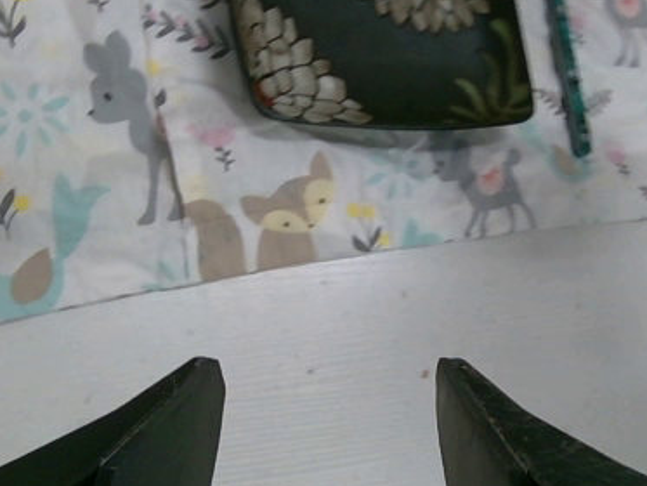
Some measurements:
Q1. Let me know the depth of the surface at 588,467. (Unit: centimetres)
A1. 8.1 cm.

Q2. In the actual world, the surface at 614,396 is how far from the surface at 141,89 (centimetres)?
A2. 34.5 cm.

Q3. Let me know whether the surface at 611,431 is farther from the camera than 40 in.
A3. No.

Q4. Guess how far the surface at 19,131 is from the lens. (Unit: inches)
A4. 12.6 in.

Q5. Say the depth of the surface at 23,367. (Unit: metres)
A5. 0.300 m.

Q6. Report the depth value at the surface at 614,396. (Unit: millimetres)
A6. 433 mm.

